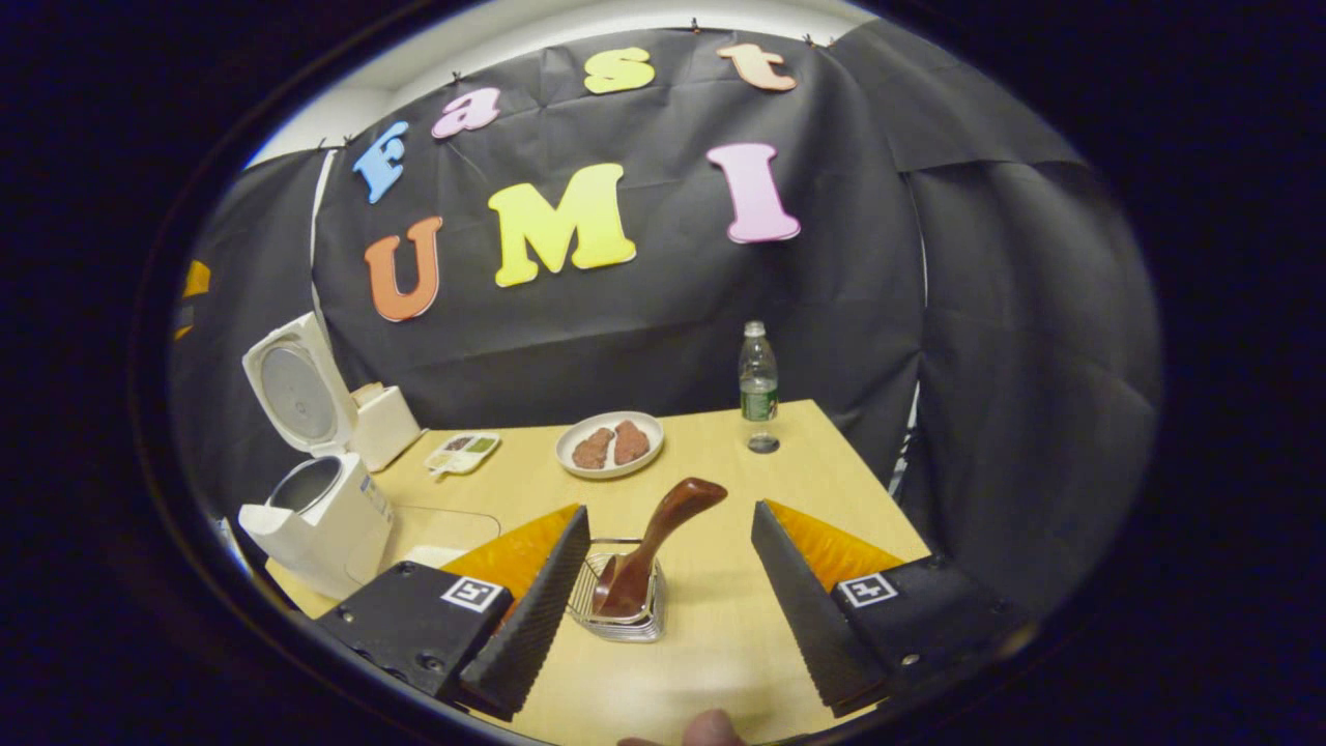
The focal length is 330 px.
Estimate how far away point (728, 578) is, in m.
0.283
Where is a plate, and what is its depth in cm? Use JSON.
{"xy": [605, 421], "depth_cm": 65.4}
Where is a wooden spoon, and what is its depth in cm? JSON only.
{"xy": [624, 583], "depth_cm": 20.9}
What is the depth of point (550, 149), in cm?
61.1
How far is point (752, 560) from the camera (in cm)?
30.2
